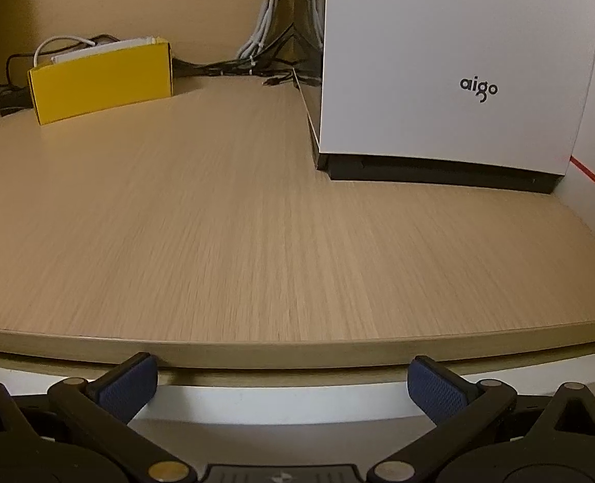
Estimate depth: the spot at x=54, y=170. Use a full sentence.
The distance from the camera to the spot at x=54, y=170 comes out to 291 mm.

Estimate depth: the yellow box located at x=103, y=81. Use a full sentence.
The distance from the camera to the yellow box located at x=103, y=81 comes out to 435 mm.

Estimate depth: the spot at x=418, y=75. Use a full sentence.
The distance from the camera to the spot at x=418, y=75 comes out to 248 mm.

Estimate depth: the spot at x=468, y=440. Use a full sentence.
The distance from the camera to the spot at x=468, y=440 comes out to 64 mm.

